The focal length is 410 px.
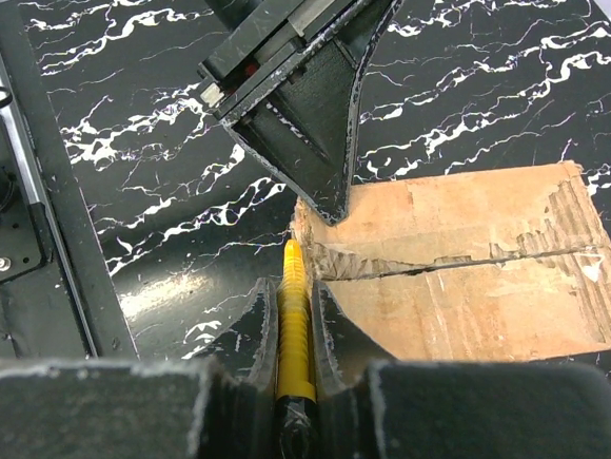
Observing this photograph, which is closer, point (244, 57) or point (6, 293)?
point (244, 57)

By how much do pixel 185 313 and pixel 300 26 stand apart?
0.321 m

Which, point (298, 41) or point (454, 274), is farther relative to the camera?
point (454, 274)

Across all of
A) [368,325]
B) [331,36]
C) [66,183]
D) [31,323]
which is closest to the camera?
[331,36]

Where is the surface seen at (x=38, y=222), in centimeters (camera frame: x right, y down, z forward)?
(-28.1, -0.8, 42.9)

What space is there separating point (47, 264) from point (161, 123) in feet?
0.637

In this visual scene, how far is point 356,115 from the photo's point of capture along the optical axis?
0.626ft

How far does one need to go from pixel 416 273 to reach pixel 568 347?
84 millimetres

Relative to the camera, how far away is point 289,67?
0.169 meters

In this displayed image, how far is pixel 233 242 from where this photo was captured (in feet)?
1.433

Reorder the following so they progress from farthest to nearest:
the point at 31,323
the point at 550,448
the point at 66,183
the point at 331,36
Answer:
the point at 66,183
the point at 31,323
the point at 331,36
the point at 550,448

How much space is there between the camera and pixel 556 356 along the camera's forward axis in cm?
20.6

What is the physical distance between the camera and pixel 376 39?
0.166 meters

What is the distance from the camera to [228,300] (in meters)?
0.418

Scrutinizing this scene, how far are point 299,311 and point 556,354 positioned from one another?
0.510 ft

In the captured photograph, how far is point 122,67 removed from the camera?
0.496 m

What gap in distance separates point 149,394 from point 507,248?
0.223m

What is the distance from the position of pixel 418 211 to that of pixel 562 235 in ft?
0.257

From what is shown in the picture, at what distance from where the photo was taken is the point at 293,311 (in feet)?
0.409

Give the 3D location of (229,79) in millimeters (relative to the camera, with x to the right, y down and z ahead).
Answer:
(-32, -63, 174)

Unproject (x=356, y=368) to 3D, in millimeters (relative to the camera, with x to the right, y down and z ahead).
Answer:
(9, 25, 73)

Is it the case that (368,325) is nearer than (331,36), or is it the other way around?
(331,36)

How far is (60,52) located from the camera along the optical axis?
0.498 meters
